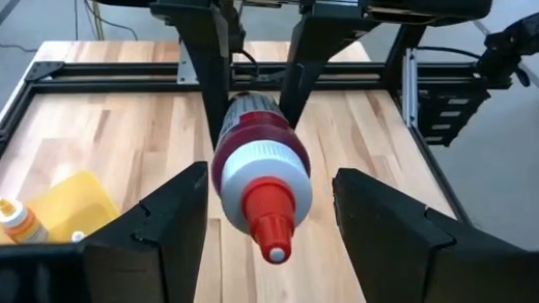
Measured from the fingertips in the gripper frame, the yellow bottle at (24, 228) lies 27.2 cm left, 20.1 cm down and 22.9 cm forward.
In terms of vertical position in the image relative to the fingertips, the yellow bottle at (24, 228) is further down.
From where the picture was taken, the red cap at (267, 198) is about 8.7 cm away.
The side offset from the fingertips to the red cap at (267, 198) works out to 0.4 cm left.
